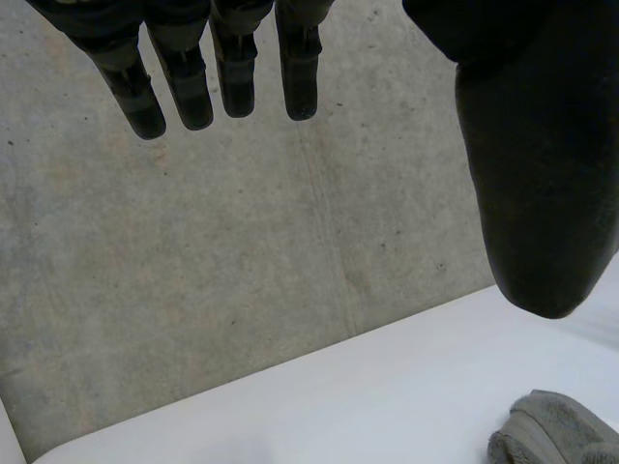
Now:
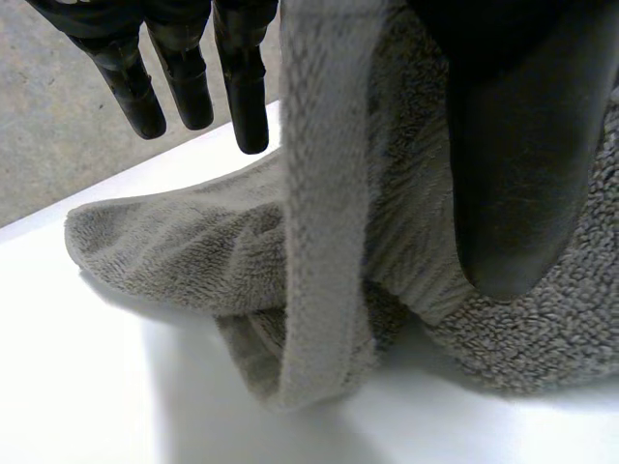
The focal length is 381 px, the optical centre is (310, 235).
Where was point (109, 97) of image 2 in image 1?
[241, 315]
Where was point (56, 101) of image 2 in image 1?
[200, 317]
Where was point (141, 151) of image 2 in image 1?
[256, 362]
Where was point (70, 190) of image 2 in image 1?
[189, 392]
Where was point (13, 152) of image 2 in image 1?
[156, 355]
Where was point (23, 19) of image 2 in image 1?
[195, 258]
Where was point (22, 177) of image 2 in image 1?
[157, 376]
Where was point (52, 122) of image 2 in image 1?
[192, 333]
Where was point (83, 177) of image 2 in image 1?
[203, 381]
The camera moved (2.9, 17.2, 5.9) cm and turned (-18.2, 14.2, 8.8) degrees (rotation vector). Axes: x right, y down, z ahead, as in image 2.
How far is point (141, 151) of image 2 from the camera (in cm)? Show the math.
Match in image 1: (256, 362)
Lens distortion: small
With the camera's turn undone = (256, 362) rotated by (18.2, -14.2, -8.8) degrees = (171, 254)
Parallax in y = 254 - 151 = 103 px
Pixels from centre = 254 - 235 = 19 px
Depth = (focal length * move down - pixels from centre * move ahead) / parallax = (381 * 17.2 - 19 * 5.9) / 103 = (6553.2 - 112.1) / 103 = 6441.1 / 103 = 62.5 cm
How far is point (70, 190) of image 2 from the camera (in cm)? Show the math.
Match in image 1: (189, 392)
Lens distortion: small
With the camera's turn undone = (189, 392) rotated by (18.2, -14.2, -8.8) degrees = (108, 296)
Parallax in y = 296 - 190 = 106 px
Pixels from centre = 296 - 235 = 61 px
Depth = (focal length * move down - pixels from centre * move ahead) / parallax = (381 * 17.2 - 61 * 5.9) / 106 = (6553.2 - 359.9) / 106 = 6193.3 / 106 = 58.4 cm
